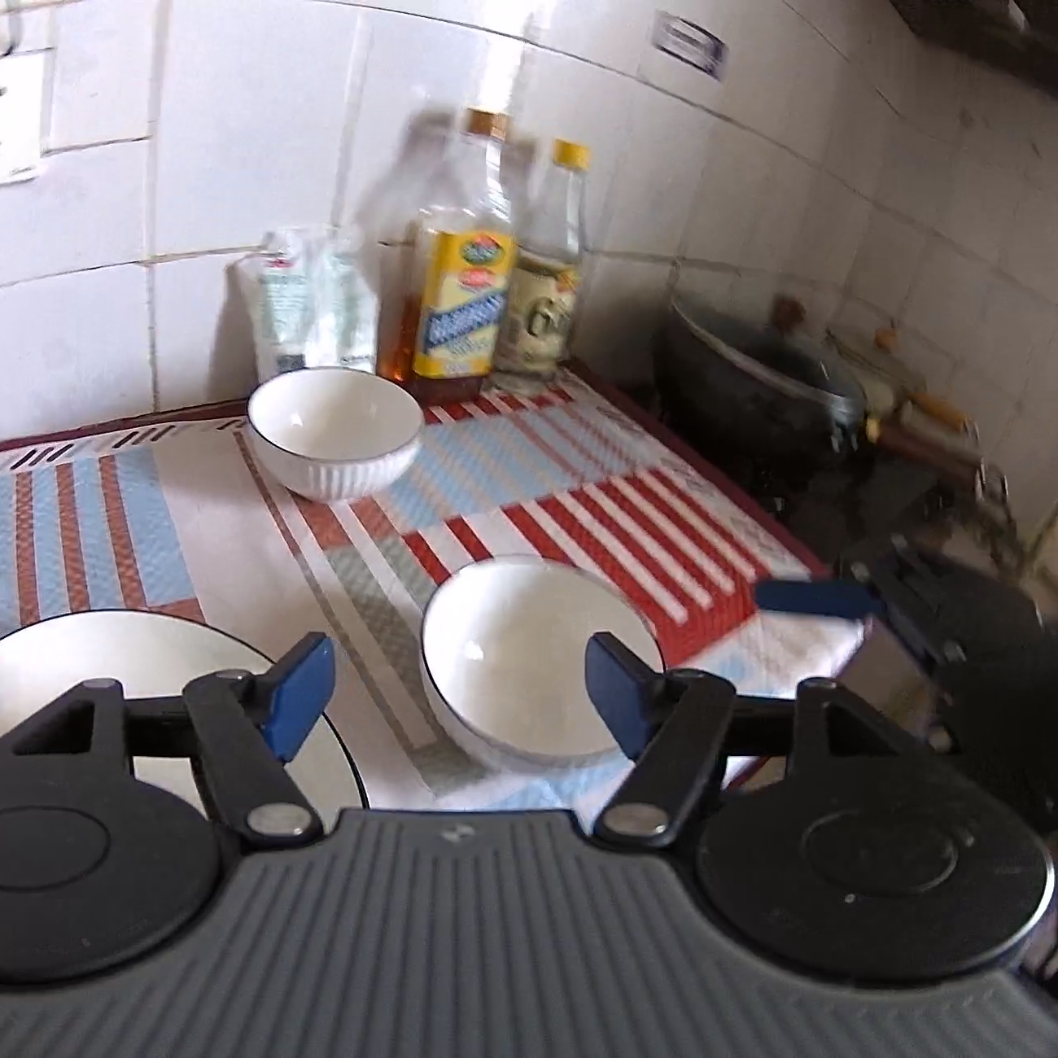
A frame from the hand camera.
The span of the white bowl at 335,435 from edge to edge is 4.5 in.
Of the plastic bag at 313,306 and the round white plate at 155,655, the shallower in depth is the round white plate.
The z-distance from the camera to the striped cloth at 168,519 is 14.5 in.
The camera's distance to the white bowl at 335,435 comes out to 17.2 in.
